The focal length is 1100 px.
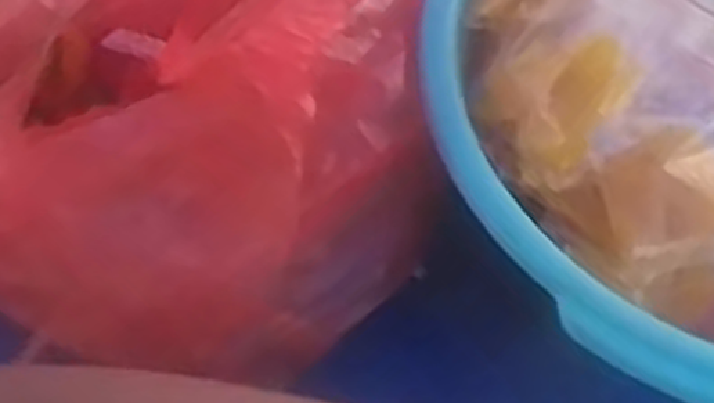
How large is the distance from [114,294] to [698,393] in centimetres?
20.5

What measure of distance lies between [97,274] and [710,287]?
238 mm

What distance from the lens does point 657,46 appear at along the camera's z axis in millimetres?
407

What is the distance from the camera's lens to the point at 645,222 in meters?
0.414

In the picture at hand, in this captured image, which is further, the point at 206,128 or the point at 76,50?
the point at 76,50

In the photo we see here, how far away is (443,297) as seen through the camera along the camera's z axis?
0.491m

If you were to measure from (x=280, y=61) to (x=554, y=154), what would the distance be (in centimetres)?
11.4

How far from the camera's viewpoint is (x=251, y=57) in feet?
1.239

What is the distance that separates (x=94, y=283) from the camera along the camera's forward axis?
403 mm

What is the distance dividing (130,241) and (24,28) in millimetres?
111

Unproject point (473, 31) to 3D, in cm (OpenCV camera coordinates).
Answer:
(4.9, -7.2, 46.1)

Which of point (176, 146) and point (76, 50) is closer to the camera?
point (176, 146)

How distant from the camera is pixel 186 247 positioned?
40.3 centimetres

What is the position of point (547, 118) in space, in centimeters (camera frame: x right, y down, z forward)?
(7.3, -3.2, 42.3)

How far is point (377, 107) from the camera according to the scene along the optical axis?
424 millimetres

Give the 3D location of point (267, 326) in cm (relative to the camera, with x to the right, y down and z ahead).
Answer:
(-3.6, 4.9, 44.1)

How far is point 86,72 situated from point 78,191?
3.77 inches

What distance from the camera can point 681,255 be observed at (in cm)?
40.9

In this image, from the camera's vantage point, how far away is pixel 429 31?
448 mm

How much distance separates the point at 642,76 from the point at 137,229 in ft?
0.640
